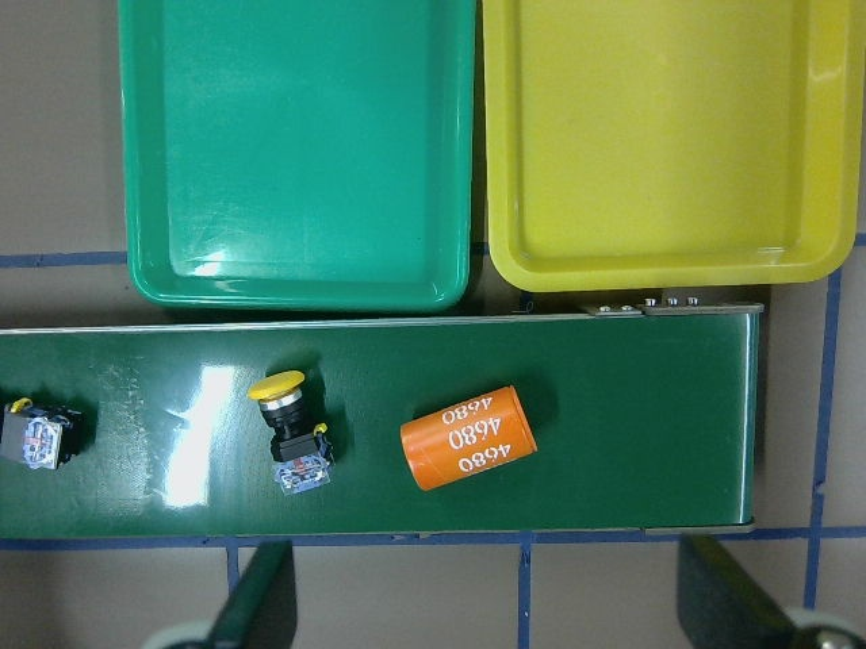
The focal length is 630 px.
Q: Taking the orange cylinder as the fixed target, in which direction, right or left, must the yellow-capped button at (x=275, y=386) travel within the frame?
(A) left
(B) right
A: B
Q: Is the width of the orange cylinder shorter than 0.07 metres?
(A) Yes
(B) No
A: A
